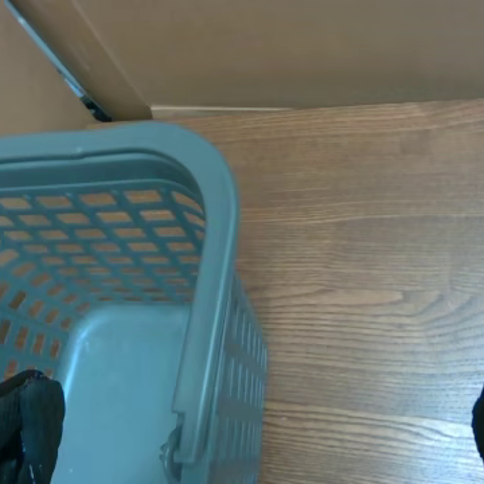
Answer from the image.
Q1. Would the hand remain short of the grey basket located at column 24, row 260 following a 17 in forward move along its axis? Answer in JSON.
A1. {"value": false}

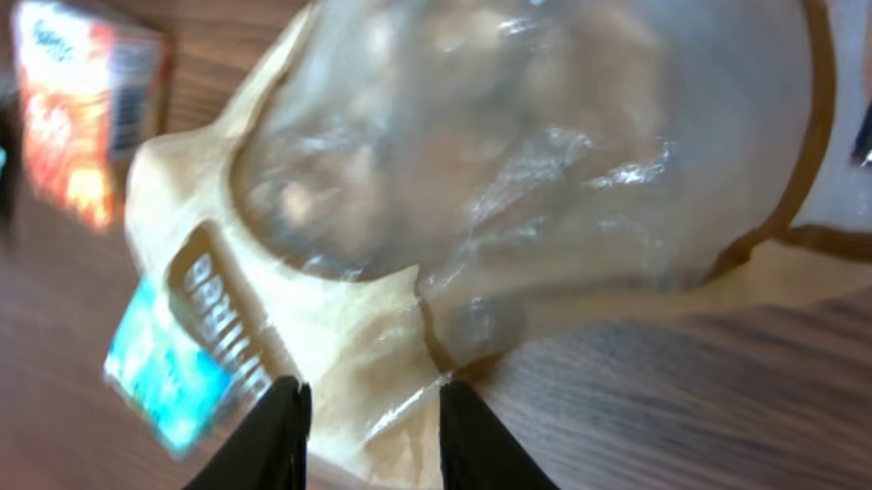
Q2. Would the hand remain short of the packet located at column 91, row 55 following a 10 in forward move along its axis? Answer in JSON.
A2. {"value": false}

